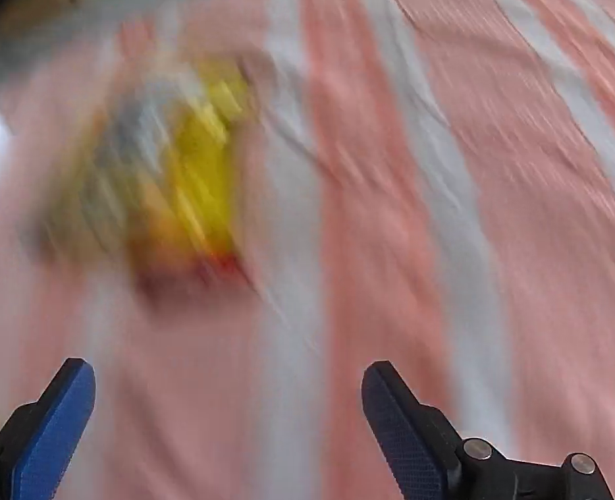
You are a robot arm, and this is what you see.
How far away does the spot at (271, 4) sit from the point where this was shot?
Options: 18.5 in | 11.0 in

11.0 in

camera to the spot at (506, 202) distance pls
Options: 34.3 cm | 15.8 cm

15.8 cm

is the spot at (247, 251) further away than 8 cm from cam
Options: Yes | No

Yes

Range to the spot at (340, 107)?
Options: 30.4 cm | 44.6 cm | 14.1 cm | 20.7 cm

20.7 cm

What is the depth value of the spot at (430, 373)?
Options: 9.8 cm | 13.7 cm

13.7 cm

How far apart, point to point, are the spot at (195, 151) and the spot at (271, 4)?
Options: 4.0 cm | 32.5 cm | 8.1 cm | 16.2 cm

16.2 cm

